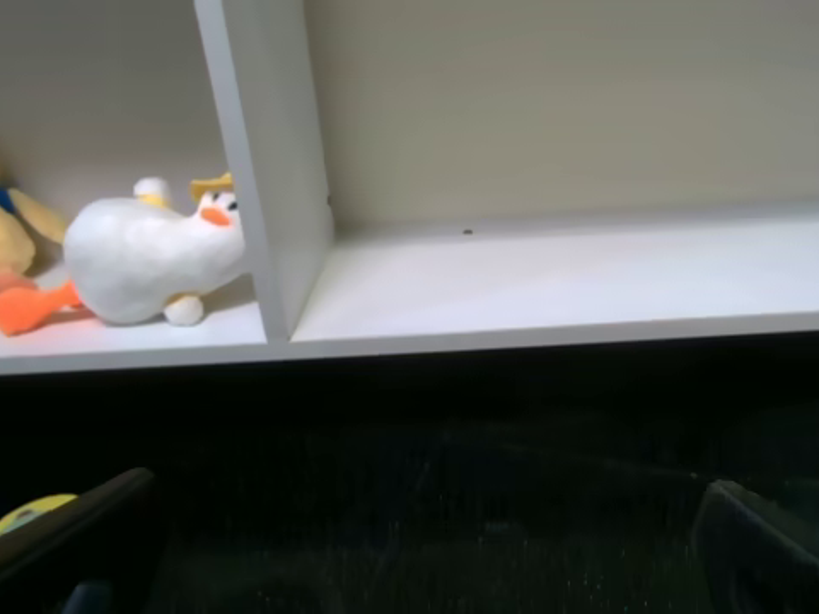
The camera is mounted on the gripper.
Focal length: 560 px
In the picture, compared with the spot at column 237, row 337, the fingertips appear lower.
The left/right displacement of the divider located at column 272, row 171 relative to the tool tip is 0.092 m to the left.
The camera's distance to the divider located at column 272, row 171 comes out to 0.307 m.
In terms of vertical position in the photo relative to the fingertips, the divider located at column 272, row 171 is further up.
